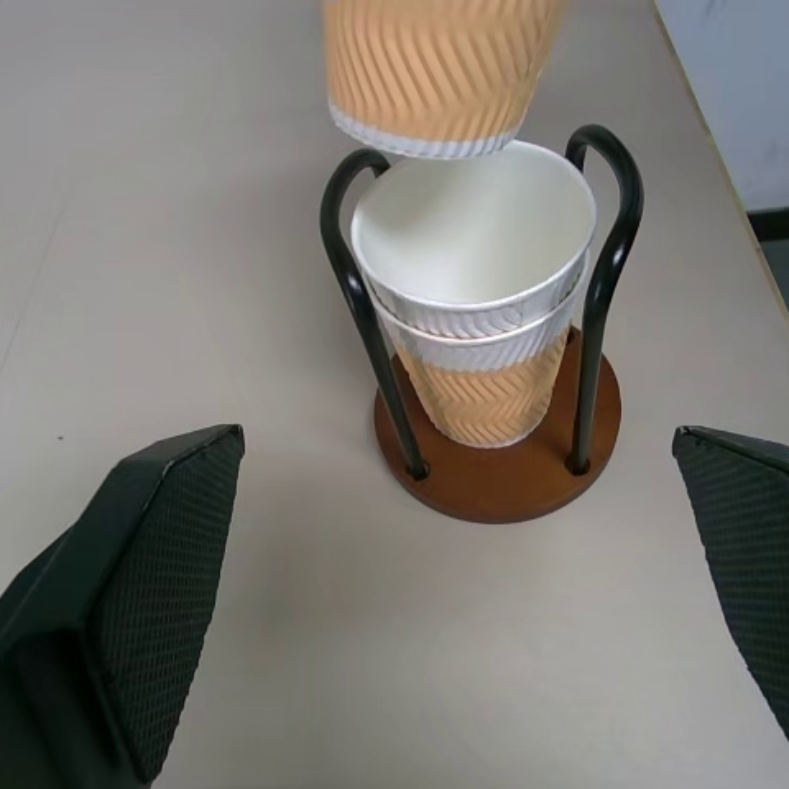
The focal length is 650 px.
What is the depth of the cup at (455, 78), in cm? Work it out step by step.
True span ≈ 4.8 cm
Edge pixels: (327, 78), (536, 78)
Apparent span = 536 - 327 = 209 px
Depth = focal length * true span / apparent span = 650 * 4.8 / 209 = 14.9 cm
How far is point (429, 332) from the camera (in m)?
0.19
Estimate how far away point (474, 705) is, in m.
0.23
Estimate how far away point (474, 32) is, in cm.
12.9
